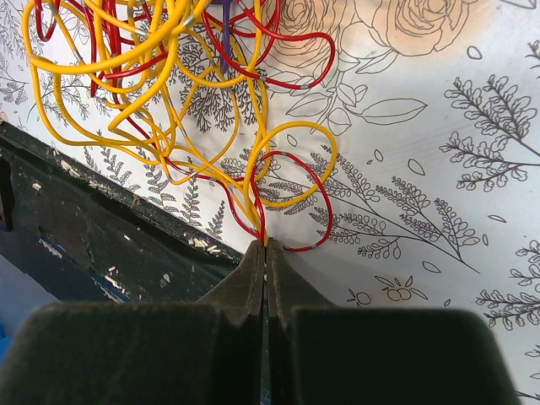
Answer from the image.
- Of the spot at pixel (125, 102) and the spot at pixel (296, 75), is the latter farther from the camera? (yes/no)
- no
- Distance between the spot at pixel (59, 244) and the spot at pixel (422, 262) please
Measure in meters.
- 0.270 m
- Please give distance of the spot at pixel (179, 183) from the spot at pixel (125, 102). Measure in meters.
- 0.048 m
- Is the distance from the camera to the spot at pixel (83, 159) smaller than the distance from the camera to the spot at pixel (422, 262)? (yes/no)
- no
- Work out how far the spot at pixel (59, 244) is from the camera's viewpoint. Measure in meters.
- 0.267 m
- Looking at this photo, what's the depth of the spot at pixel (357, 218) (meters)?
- 0.128 m
